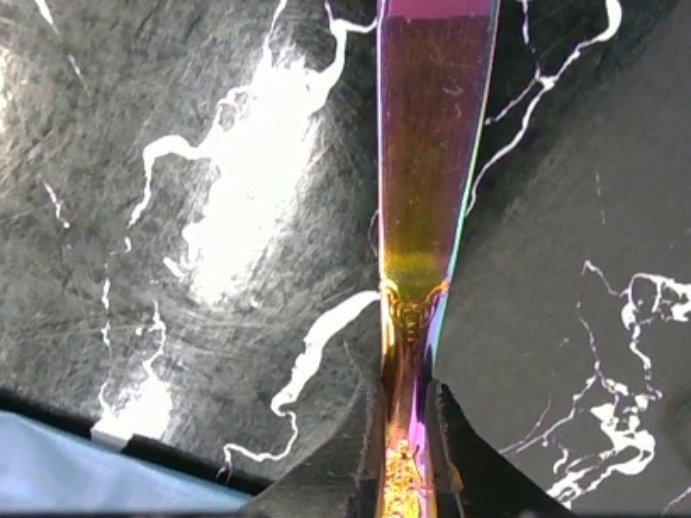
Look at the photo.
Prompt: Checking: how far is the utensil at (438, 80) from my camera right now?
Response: It's 11.0 centimeters away.

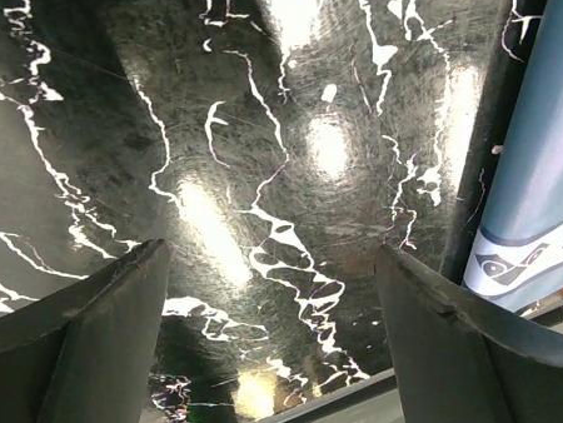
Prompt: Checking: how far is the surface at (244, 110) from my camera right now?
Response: It's 15.5 centimeters away.

